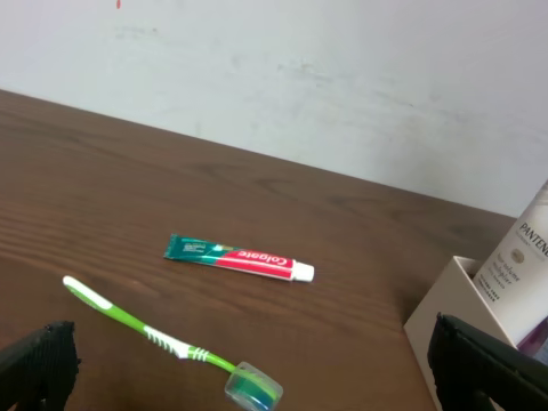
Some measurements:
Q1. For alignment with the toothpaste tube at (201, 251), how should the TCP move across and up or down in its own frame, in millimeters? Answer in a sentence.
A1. To line the gripper up with the toothpaste tube at (201, 251) in its own frame, it should move 43 millimeters to the left and 127 millimeters down.

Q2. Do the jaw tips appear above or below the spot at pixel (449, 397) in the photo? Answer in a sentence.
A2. In the photo, the jaw tips are above the spot at pixel (449, 397).

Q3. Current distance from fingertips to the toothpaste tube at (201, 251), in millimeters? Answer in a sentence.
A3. Measured at the fingertips, my distance to the toothpaste tube at (201, 251) is 271 millimeters.

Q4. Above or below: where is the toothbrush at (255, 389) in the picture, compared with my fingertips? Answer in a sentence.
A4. The toothbrush at (255, 389) appears below the fingertips in the picture.

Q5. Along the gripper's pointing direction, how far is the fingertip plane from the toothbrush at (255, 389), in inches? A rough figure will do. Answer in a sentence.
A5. Along where the gripper points, the separation between its tips and the toothbrush at (255, 389) is 4 inches.

